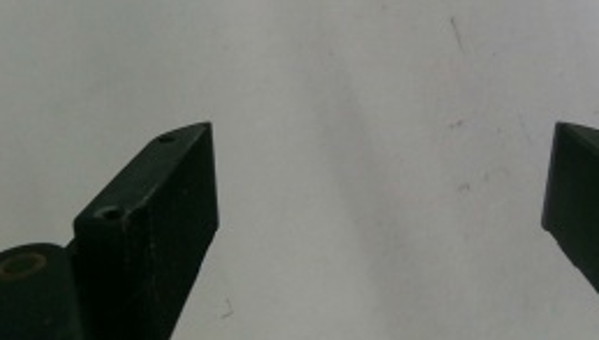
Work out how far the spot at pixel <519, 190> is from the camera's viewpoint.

213 millimetres

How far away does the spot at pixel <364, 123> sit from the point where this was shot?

214 millimetres

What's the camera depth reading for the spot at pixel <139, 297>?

74 millimetres

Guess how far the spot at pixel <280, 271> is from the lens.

223 millimetres

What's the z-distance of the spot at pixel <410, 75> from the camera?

210 millimetres

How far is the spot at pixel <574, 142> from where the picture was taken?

92 millimetres

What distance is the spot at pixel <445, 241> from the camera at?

218 millimetres

